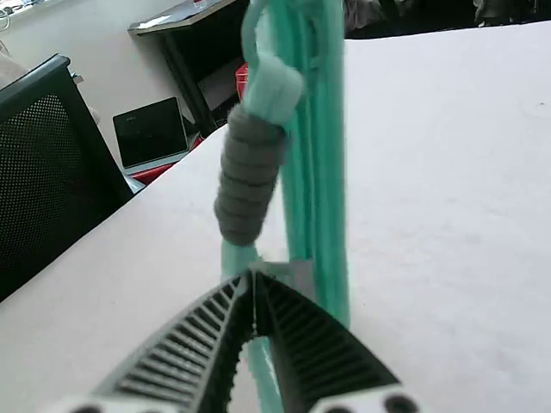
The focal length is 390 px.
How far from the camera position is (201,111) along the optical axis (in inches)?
94.10

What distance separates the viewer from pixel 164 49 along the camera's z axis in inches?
88.66

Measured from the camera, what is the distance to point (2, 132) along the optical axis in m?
0.465

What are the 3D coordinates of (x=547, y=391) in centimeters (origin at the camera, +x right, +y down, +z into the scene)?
(13.4, 9.1, 18.9)

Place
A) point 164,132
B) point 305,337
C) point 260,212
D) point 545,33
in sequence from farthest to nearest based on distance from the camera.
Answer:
point 164,132 > point 545,33 > point 260,212 > point 305,337

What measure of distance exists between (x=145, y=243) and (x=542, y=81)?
446 mm

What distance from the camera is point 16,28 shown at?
72.61 inches

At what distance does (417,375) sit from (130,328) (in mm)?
227

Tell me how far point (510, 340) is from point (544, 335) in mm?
18

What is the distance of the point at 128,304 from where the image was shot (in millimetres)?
349

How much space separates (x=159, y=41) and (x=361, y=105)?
218.5cm

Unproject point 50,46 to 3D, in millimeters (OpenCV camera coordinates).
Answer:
(-1130, -808, 1945)

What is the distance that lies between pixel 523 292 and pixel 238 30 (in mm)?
2600

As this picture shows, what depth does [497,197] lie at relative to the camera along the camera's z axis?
0.298m

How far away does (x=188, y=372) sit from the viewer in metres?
0.089

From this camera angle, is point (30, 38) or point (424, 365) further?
point (30, 38)

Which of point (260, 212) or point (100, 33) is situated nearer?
point (260, 212)

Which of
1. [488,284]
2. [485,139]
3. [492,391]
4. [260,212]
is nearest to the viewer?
[260,212]

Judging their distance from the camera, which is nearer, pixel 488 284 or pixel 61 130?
pixel 488 284

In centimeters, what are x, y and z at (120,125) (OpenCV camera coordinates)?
(-57.7, -30.5, 143.9)

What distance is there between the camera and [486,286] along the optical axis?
0.802 ft

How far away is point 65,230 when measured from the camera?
59.7 centimetres

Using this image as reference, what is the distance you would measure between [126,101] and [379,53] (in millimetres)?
1968
